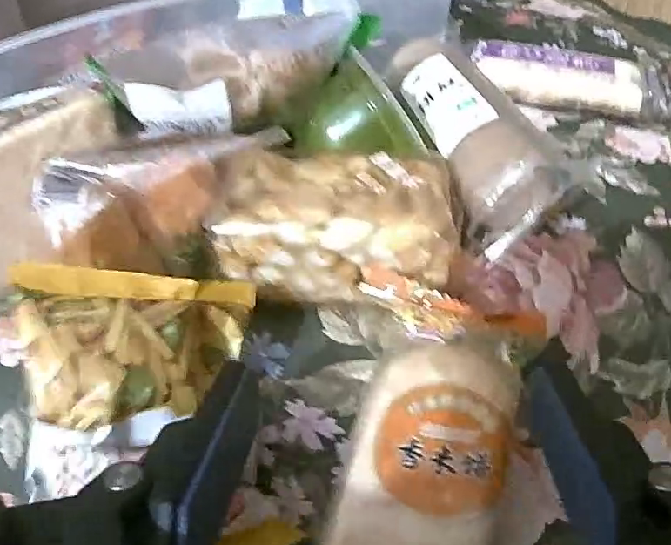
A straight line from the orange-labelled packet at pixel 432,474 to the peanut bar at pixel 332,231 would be 7.4 cm long.
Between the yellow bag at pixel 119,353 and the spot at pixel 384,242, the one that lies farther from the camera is the spot at pixel 384,242.
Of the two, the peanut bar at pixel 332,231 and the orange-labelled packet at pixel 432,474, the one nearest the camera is the orange-labelled packet.
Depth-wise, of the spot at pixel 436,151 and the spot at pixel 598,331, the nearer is the spot at pixel 598,331.
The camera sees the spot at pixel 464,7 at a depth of 35.1 cm.
